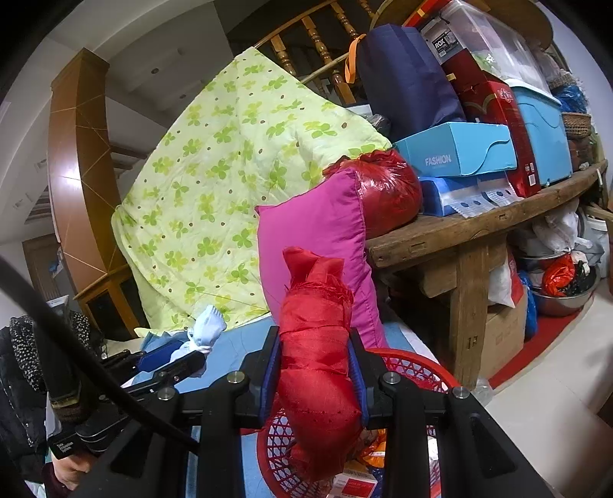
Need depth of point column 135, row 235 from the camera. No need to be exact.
41 inches

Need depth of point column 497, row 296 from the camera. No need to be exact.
20 inches

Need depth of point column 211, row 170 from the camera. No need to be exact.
41 inches

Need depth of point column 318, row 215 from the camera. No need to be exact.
13 inches

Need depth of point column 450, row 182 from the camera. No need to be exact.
16 inches

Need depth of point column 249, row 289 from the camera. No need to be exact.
41 inches

